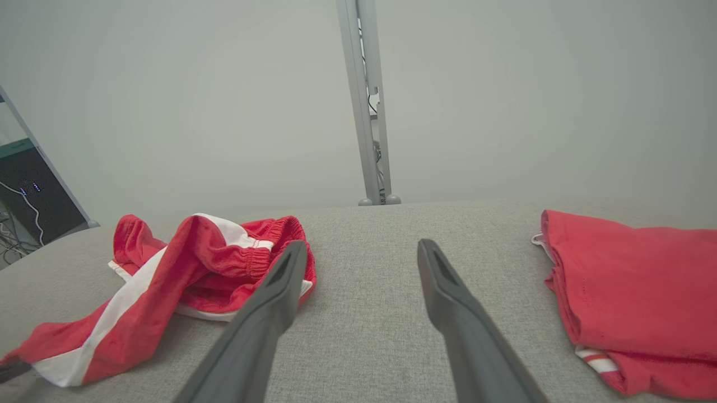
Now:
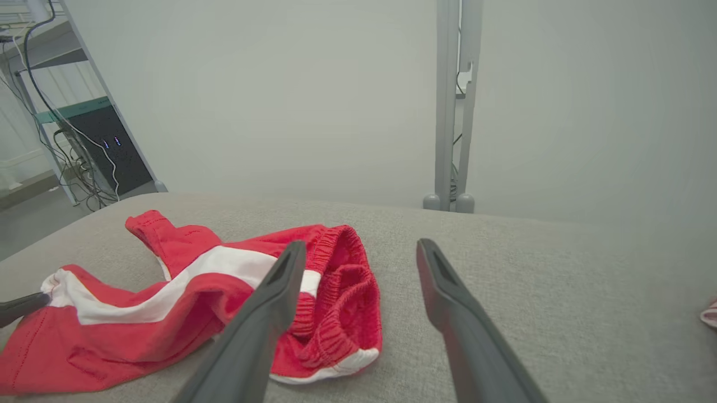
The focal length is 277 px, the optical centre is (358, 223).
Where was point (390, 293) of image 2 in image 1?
[324, 262]
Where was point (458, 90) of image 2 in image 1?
[372, 111]
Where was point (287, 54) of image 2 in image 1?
[219, 87]
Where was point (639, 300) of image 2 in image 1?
[492, 237]
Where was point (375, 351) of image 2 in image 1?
[310, 283]
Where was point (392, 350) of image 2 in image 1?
[326, 295]
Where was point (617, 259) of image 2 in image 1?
[482, 216]
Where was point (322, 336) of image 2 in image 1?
hidden
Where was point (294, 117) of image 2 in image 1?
[231, 143]
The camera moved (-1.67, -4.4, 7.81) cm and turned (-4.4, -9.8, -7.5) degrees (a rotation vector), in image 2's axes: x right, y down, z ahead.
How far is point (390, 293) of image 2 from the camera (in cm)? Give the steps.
Same point in image 1: (324, 262)
Lens distortion: small
Corrected for the turn = (324, 262) rotated by (4.4, 9.8, 7.5) degrees = (368, 239)
Disparity in y = 239 - 293 = -54 px
Pixels from centre = 239 - 223 = 16 px
Depth = (focal length · move down - pixels from centre · move ahead) / disparity = (277 · (-4.4) - 16 · 7.81) / (-54) = (-1218.8 - 124.96) / (-54) = -1343.76 / (-54) = 24.9 cm
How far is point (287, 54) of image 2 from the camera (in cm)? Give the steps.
Same point in image 1: (219, 87)
Lens distortion: small
Corrected for the turn = (219, 87) rotated by (4.4, 9.8, 7.5) degrees = (289, 55)
Disparity in x = 289 - 287 = 2 px, too small to triangulate
Depth ≈ 59.7 cm
